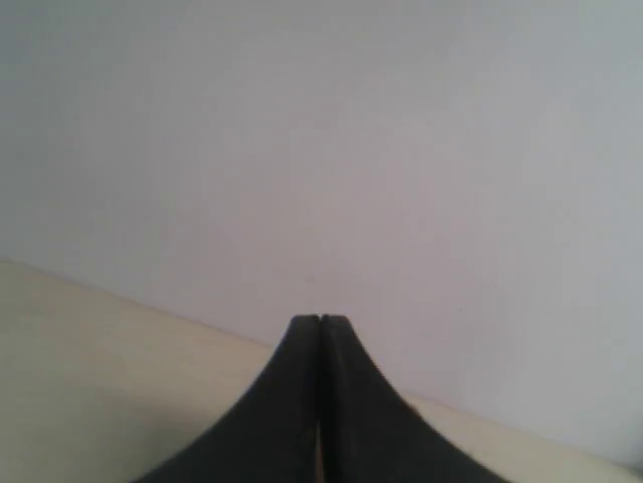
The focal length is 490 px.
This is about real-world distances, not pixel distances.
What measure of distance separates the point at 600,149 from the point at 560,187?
72 millimetres

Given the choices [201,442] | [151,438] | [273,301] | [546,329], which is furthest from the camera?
[546,329]

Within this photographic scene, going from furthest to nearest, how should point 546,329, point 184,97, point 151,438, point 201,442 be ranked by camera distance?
point 546,329, point 184,97, point 151,438, point 201,442

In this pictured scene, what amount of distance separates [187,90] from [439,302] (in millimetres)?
469

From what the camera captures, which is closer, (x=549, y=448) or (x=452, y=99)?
(x=452, y=99)

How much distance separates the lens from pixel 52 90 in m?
0.599

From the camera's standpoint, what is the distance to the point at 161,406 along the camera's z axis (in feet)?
1.720

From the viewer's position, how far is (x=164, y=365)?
59.1 centimetres

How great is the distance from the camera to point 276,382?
3.30 inches

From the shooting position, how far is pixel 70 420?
456 mm

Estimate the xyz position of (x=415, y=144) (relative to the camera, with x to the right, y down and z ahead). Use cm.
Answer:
(12.9, -10.0, 66.7)

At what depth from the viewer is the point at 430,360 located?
30.79 inches

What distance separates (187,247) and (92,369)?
0.201 m

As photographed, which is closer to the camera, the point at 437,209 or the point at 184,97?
the point at 184,97

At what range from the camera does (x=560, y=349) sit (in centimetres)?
80.3

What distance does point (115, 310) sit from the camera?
0.656m

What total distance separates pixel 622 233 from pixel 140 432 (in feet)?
2.306

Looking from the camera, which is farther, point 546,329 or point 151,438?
point 546,329

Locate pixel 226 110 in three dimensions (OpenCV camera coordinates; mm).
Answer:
(-118, -138, 628)

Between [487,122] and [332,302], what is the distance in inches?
13.12

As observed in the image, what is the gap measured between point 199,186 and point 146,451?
32.3cm

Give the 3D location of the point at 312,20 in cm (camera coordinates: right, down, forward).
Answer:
(-0.8, -23.9, 60.1)

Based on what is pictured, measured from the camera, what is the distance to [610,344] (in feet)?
2.661
